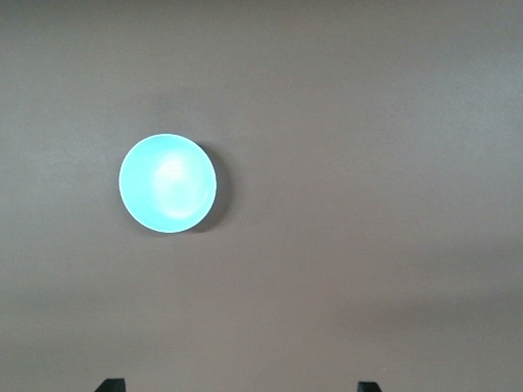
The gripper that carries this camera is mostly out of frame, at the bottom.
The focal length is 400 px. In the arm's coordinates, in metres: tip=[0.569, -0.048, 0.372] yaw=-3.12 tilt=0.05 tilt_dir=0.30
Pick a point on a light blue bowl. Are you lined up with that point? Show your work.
Light blue bowl: at (168, 178)
Where the gripper would land: (273, 254)
Error right in the picture ≈ -0.136 m
Error up in the picture ≈ 0.104 m
Picture right, in the arm's axes = (cos(yaw), sin(yaw)) = (cos(-3.12), sin(-3.12)) = (-1.000, -0.022)
Picture up, in the arm's axes = (-sin(yaw), cos(yaw)) = (0.022, -1.000)
Move = error right · picture right + error up · picture up = -0.136 · (-1.000, -0.022) + 0.104 · (0.022, -1.000) = (0.138, -0.101) m
New position = tip + move = (0.569, -0.048) + (0.138, -0.101) = (0.707, -0.149) m
Length of the move = √(0.138² + (-0.101)²) = 0.171 m
Lined up (within 0.02 m)? 0.171 ≥ 0.02, so no
